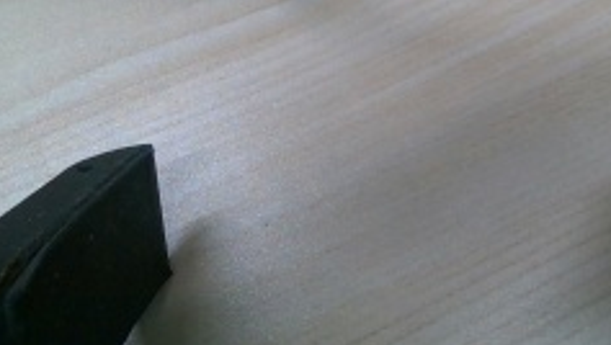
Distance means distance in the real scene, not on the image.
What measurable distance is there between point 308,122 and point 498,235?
43 millimetres

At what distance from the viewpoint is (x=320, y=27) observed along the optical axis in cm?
12.2

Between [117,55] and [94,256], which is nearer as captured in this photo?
[94,256]

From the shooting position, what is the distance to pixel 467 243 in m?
0.100

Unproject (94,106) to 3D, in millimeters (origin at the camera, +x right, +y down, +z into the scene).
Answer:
(-43, -14, 121)

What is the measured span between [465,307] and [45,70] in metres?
0.099

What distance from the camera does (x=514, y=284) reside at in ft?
0.316

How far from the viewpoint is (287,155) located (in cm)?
11.1

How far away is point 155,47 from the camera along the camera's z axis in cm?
12.5

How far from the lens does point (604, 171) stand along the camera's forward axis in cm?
10.2

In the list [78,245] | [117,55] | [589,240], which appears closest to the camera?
[78,245]

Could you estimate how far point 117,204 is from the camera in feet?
0.263

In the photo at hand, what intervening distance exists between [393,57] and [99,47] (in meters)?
0.064

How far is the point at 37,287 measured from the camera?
0.066m

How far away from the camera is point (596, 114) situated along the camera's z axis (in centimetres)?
10.7

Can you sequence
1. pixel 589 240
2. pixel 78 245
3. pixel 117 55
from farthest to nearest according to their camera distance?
pixel 117 55, pixel 589 240, pixel 78 245

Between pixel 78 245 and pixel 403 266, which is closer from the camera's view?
pixel 78 245

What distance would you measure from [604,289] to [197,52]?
9.4cm

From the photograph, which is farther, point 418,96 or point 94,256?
point 418,96

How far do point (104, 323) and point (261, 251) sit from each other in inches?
1.27

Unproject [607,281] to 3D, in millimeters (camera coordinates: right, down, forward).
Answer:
(53, 20, 94)

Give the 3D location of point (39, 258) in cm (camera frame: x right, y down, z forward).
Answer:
(-2.9, 0.9, 6.7)

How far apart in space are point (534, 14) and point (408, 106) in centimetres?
3.7
